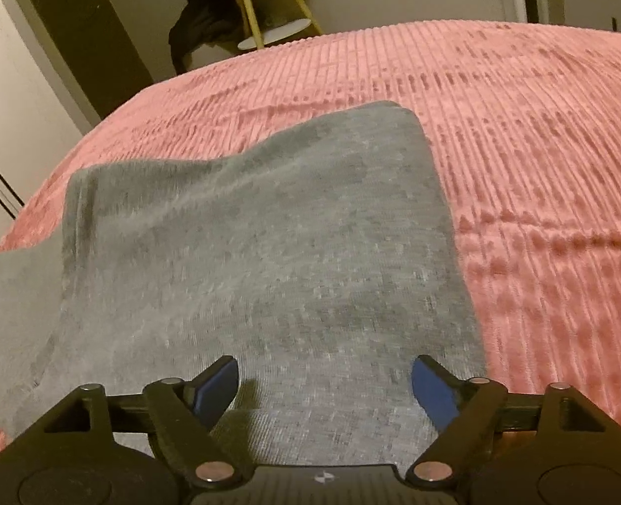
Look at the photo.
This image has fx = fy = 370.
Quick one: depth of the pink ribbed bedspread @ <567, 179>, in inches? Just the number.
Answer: 7
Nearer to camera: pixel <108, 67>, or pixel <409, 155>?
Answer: pixel <409, 155>
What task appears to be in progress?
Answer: The gripper appears to be handling or folding a grey cloth item on a pink cover.
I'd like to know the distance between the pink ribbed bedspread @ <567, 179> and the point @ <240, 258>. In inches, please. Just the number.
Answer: 8
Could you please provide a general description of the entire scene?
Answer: A grey fabric item lies on a pink, ribbed cover, with the dark jaws of a gripper visible along the bottom edge. In the background, there is a piece of furniture with yellowish legs, along with a dark item and pale surfaces.
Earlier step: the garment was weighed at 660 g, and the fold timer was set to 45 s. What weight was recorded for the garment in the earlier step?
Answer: The recorded weight of the garment was 660 g.
